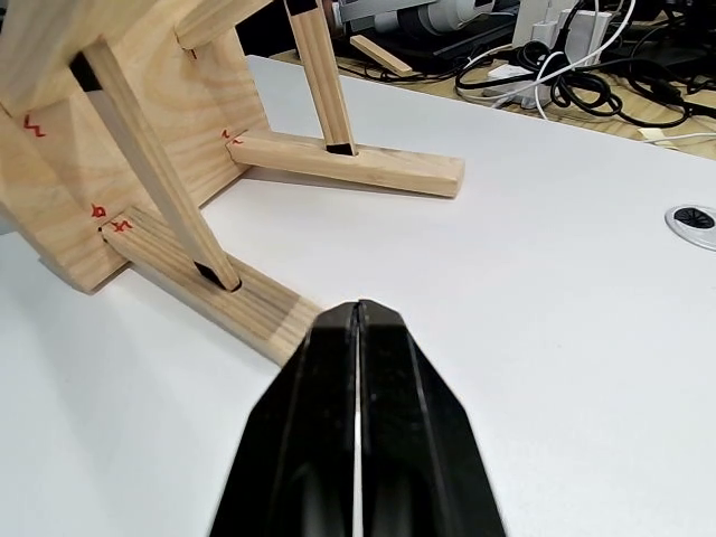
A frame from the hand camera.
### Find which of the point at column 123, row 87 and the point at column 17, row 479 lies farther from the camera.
point at column 17, row 479

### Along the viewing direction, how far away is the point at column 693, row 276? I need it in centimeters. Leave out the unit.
21.7

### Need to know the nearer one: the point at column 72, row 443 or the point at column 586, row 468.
point at column 586, row 468

